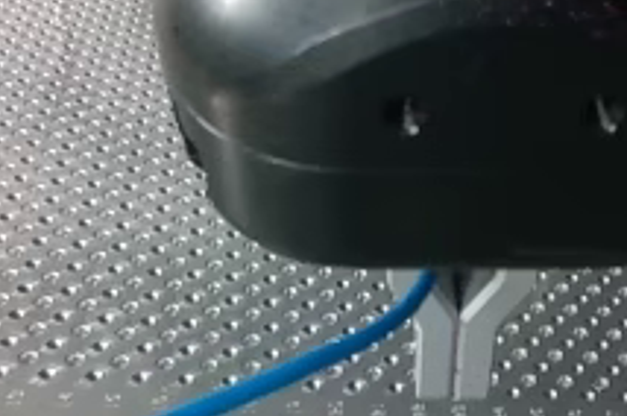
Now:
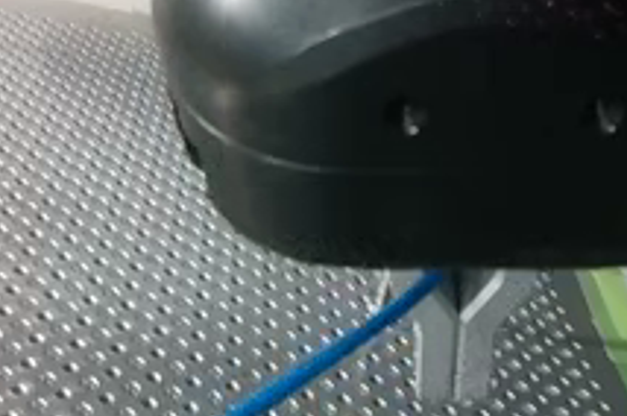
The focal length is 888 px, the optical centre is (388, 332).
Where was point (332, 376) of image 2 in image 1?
hidden
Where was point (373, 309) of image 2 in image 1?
hidden
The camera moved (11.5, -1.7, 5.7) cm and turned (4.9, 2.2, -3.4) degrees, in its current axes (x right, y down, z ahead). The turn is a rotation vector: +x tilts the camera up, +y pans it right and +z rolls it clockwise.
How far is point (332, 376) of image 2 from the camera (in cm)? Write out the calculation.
In image 1: hidden, so can't triangulate
Depth: about 49.2 cm
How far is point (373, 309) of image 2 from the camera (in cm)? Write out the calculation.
In image 1: hidden, so can't triangulate
Depth: about 55.6 cm
